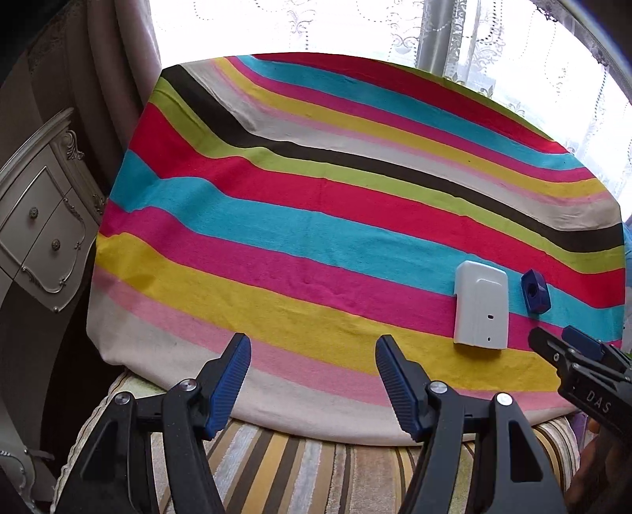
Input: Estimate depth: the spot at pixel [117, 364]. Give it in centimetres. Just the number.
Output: 15.2
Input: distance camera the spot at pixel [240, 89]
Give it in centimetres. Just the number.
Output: 32.8
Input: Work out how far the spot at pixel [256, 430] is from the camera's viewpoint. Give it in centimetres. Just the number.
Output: 13.4
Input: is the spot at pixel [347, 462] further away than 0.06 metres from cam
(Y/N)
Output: Y.
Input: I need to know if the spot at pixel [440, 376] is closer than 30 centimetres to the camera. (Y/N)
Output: Y.
